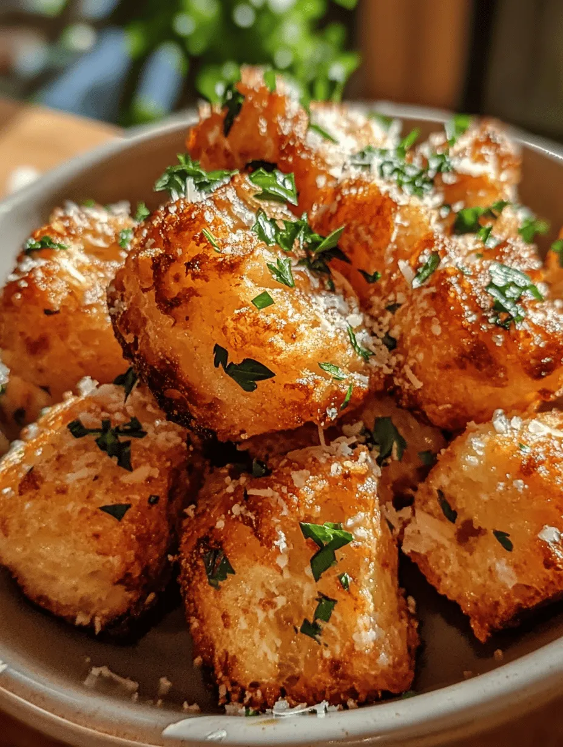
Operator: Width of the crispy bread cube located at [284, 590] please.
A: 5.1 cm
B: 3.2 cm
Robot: B
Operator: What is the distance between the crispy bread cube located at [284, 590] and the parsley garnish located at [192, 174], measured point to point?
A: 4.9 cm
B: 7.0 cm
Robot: B
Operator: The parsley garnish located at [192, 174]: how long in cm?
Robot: 1.4 cm
